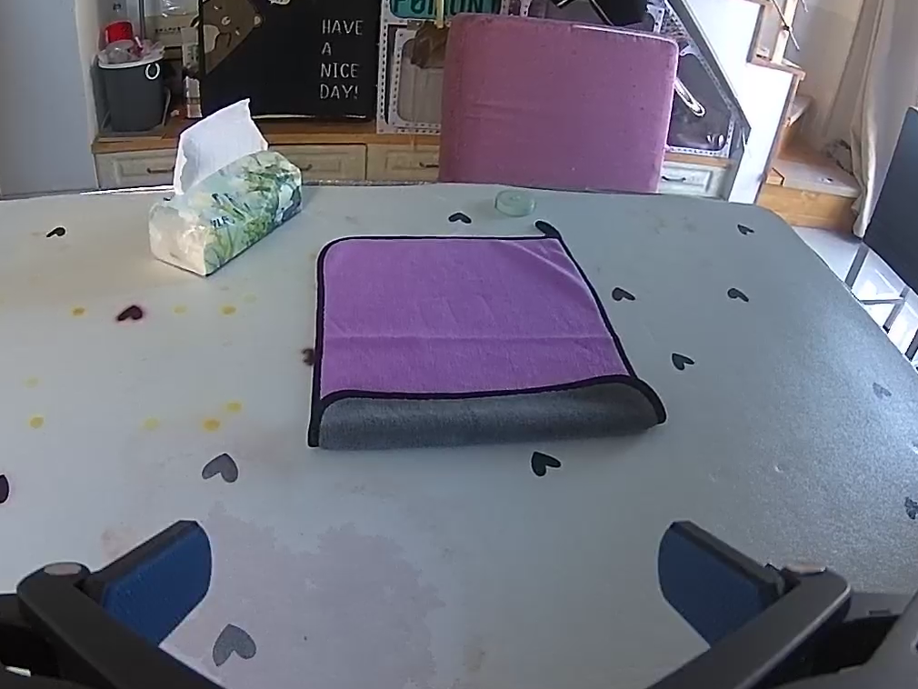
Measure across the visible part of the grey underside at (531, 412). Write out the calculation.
Actual size ≈ 28.9 cm
Edges: (318, 425), (653, 406)
Size in the image = √((653 - 318)² + (425 - 406)²) = 336 px
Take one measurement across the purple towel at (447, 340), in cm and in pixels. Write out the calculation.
Actual size ≈ 29.5 cm
Edges: (317, 343), (615, 337)
Size in the image = √((615 - 317)² + (343 - 337)²) = 298 px
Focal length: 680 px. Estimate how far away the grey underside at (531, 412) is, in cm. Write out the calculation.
Depth = focal length · actual size / size in the image = 680 · 28.9 / 336 = 58.5 cm
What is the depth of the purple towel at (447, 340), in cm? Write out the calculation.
Depth = focal length · actual size / size in the image = 680 · 29.5 / 298 = 67.3 cm
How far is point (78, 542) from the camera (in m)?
0.437
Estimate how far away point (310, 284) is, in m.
0.699
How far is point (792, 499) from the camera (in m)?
0.527
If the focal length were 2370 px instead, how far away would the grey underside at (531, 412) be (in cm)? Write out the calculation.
Depth = focal length · actual size / size in the image = 2370 · 28.9 / 336 = 203.8 cm
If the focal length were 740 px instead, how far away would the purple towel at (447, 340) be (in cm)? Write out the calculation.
Depth = focal length · actual size / size in the image = 740 · 29.5 / 298 = 73.3 cm
